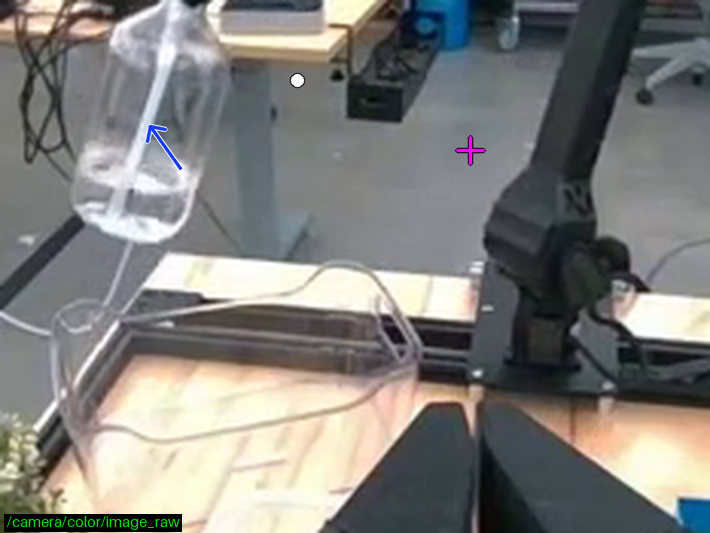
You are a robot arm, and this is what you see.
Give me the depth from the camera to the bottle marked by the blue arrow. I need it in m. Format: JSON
{"estimate_m": 0.56}

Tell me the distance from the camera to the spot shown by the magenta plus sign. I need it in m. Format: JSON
{"estimate_m": 3.51}

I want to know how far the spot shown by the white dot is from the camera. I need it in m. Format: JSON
{"estimate_m": 4.14}

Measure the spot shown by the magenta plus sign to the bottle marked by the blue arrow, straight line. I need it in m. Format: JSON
{"estimate_m": 3.01}

